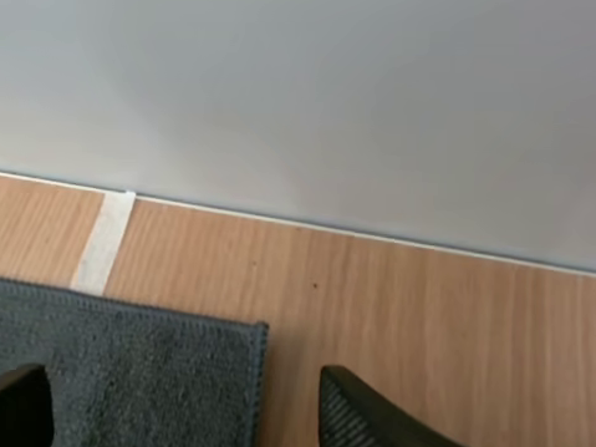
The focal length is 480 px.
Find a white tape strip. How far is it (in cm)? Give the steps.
Pixel: (106, 237)
Opposite edges: (86, 291), (122, 193)
Span in the image = √((122 − 86)² + (291 − 193)²) = 104 px
Physical span ≈ 3.6 cm
Depth = focal length × physical span / span in the image = 480 × 3.6 / 104 = 16.6 cm
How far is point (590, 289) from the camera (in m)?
0.14
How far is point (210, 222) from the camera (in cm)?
15.9
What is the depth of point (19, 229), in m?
0.17
